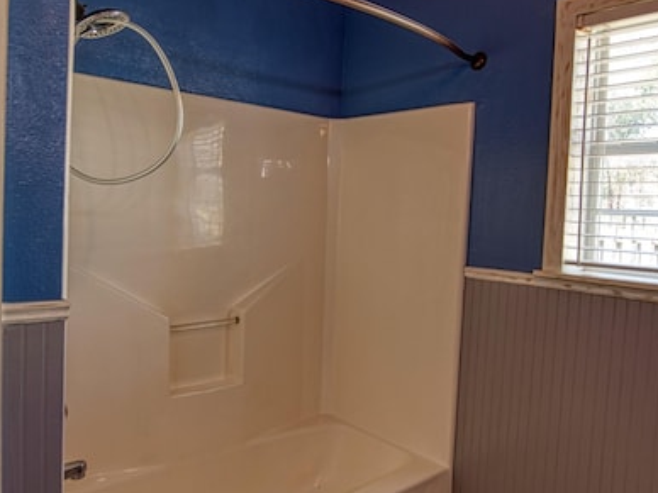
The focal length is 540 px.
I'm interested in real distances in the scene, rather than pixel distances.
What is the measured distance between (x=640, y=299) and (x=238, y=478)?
1735 millimetres

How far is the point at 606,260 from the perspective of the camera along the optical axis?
5.86ft

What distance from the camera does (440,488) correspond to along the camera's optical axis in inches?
84.1

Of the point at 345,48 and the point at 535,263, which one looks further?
the point at 345,48

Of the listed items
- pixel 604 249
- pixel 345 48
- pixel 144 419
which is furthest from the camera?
pixel 345 48

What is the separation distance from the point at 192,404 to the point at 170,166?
979 mm

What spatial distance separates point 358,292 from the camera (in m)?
2.57

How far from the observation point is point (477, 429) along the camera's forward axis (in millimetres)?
2101

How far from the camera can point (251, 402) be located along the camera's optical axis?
8.11ft

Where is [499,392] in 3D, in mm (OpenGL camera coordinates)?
(638, -545, -2026)

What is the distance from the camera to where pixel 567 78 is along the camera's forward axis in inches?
71.0

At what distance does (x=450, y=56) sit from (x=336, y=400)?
167 centimetres

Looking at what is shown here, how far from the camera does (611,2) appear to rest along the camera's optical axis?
1691 mm

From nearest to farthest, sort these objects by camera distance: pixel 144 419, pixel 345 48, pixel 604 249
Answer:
pixel 604 249 < pixel 144 419 < pixel 345 48

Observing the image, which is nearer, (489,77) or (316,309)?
(489,77)

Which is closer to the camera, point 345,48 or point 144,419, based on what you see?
point 144,419

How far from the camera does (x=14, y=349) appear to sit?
1.06 meters

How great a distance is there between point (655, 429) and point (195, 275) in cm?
173

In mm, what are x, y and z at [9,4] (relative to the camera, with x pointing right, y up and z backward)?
(-569, 432, -977)

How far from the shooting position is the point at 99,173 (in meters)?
1.98

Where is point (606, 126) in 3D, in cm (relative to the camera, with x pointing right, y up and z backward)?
(92, 40, -178)

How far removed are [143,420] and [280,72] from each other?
1589 mm

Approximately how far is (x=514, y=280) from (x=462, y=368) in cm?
43
